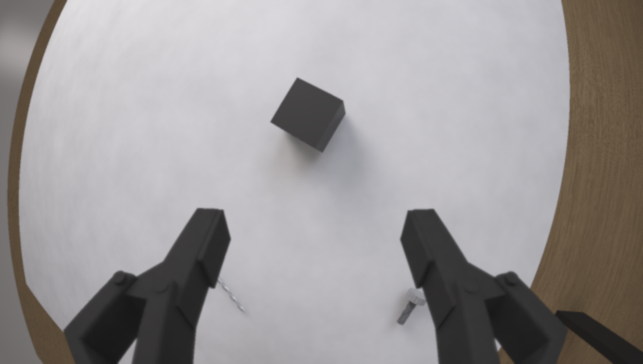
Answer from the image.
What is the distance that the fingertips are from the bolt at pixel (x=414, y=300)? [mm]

147 mm.

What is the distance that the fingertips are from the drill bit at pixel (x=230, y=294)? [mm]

183 mm.

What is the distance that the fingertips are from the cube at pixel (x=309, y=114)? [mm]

105 mm.

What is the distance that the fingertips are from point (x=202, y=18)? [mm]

271 mm.

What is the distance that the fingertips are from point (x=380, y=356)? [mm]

202 mm.

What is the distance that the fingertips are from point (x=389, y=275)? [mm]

146 mm.

